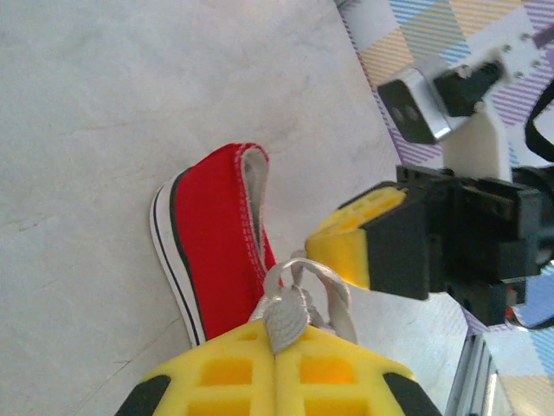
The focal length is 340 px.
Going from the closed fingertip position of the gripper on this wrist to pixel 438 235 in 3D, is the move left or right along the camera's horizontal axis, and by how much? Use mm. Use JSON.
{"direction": "right", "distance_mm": 89}

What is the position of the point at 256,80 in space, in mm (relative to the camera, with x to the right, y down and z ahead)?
(-16, -131, 344)

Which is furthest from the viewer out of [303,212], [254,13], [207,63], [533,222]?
[254,13]

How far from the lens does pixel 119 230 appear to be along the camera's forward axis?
18.7cm

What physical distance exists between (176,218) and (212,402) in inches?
5.33

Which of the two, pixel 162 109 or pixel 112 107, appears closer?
pixel 112 107

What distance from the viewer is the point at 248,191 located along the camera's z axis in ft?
0.587

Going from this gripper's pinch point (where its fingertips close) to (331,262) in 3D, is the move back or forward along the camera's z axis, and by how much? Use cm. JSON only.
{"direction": "forward", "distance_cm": 9.5}

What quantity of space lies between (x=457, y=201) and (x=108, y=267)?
186 millimetres

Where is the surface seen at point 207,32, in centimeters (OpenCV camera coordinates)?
(-5.9, -16.1, 30.8)

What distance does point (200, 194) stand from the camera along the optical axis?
0.596ft

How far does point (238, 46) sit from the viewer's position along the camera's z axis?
34.0 cm

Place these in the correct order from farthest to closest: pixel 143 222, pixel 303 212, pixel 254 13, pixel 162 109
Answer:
pixel 254 13
pixel 303 212
pixel 162 109
pixel 143 222

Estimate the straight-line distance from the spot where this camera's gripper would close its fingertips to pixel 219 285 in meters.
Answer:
0.085

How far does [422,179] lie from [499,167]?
3.7 centimetres

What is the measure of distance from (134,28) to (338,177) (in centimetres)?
26.3

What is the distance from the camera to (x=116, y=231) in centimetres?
18.6

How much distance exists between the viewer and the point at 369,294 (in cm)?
37.4

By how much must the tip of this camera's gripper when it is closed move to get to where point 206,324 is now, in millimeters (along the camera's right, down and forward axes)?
(-34, 24, 81)

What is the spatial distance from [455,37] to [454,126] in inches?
22.30

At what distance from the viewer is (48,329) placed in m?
0.149

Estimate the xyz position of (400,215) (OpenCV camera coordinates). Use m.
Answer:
(0.065, 0.003, 0.172)

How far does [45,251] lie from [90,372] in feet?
0.195

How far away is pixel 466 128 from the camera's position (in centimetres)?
18.0

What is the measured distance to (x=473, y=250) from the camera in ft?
0.560

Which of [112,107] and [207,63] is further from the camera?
[207,63]

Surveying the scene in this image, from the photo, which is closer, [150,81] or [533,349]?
[150,81]
